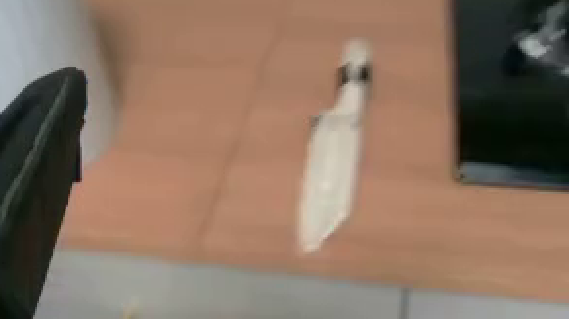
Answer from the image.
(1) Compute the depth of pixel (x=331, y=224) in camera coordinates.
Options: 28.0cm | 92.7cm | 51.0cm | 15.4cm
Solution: 51.0cm
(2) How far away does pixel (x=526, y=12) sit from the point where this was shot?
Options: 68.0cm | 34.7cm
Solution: 68.0cm
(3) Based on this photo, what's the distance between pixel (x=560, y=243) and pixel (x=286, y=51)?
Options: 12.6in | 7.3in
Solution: 12.6in
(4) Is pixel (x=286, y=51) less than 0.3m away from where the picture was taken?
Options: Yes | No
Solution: No
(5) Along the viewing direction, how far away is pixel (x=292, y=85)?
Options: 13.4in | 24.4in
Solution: 24.4in
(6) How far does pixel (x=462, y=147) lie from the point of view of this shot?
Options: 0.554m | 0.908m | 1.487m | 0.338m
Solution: 0.554m
